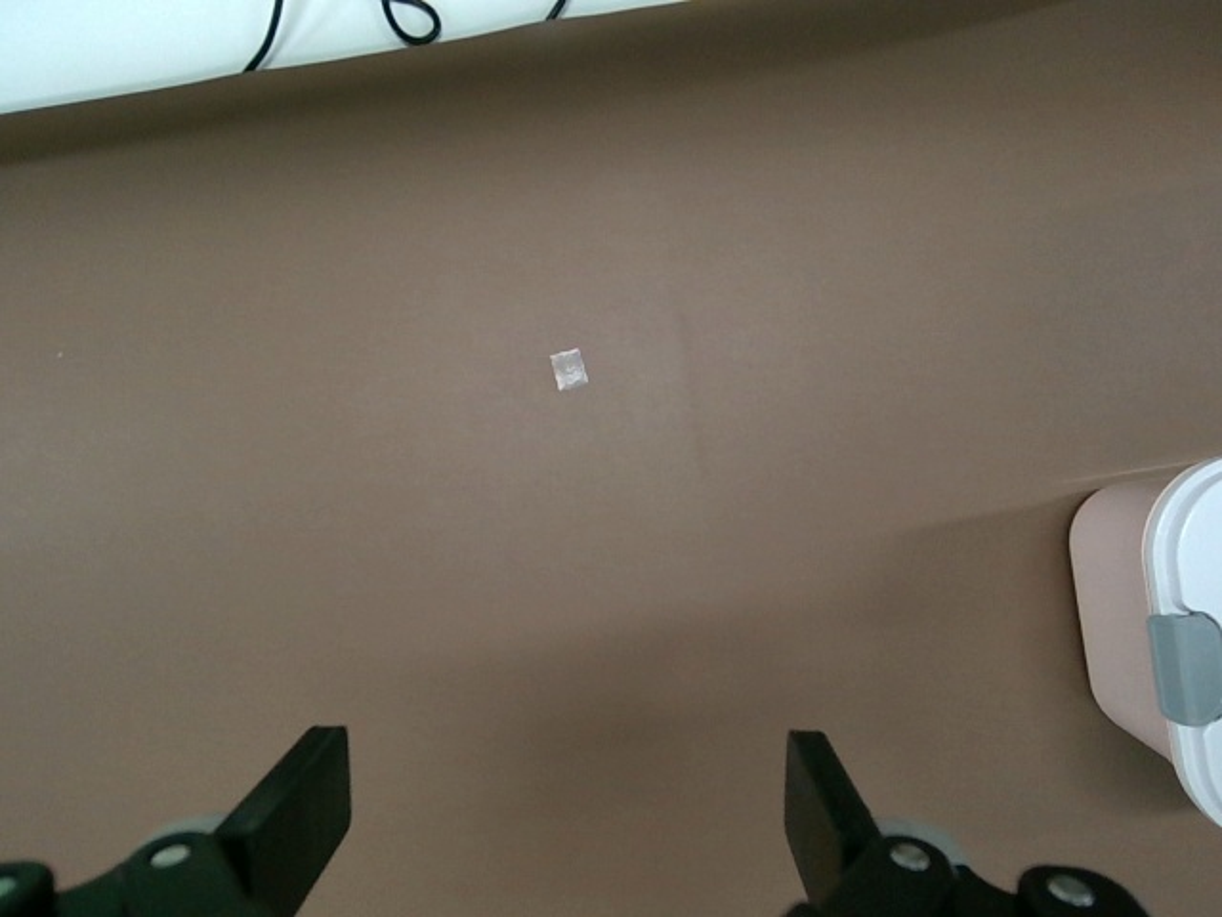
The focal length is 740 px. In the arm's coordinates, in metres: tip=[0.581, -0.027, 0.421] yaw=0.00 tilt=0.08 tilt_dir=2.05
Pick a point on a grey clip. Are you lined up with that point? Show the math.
Grey clip: pixel (1186, 640)
Going straight down, the gripper lands at: (625, 536)
Error right in the picture ≈ 0.331 m
Error up in the picture ≈ -0.050 m
Picture right, in the arm's axes = (cos(yaw), sin(yaw)) = (cos(0.00), sin(0.00)) = (1.000, 0.000)
Picture up, in the arm's axes = (-sin(yaw), cos(yaw)) = (0.000, 1.000)
Move = error right × picture right + error up × picture up = 0.331 × (1.000, 0.000) + (-0.050) × (0.000, 1.000) = (0.331, -0.050) m
Goal = tip + move = (0.581, -0.027) + (0.331, -0.050) = (0.912, -0.077) m
Length of the move = √(0.331² + (-0.050)²) = 0.335 m
Lined up (within 0.02 m)? 0.335 ≥ 0.02, so no
